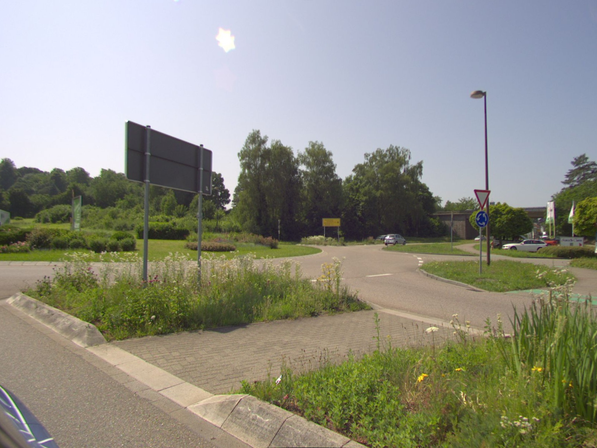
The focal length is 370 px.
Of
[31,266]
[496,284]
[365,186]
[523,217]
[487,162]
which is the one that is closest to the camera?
[496,284]

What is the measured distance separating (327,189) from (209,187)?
58.8 meters

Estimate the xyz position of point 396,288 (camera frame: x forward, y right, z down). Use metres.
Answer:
(11.04, 2.93, 1.85)

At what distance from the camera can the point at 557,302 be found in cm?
887

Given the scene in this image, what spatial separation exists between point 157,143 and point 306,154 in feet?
202

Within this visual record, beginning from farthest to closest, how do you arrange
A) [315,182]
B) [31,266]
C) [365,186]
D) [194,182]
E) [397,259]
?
[365,186] > [315,182] > [397,259] > [31,266] > [194,182]

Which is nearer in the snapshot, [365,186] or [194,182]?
[194,182]

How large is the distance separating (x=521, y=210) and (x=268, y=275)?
41970 mm

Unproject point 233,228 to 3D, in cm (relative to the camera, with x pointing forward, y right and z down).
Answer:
(6865, -1182, 83)

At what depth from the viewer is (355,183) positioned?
257 ft

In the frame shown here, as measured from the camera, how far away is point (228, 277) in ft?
31.8

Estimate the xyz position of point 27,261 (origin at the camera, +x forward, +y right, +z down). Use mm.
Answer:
(16019, -11386, 1544)

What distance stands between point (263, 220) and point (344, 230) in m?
18.9

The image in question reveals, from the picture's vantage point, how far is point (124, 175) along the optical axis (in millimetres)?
7050

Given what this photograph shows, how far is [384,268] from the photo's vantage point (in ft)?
57.8

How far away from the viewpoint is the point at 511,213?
4202 centimetres

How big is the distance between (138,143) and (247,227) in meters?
56.1

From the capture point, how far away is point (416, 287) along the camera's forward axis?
11177 millimetres

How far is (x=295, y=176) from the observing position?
216 ft

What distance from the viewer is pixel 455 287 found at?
453 inches

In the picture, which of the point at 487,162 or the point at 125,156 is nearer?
the point at 125,156

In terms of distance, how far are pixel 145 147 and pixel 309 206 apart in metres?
62.6

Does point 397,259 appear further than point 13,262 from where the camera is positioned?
Yes
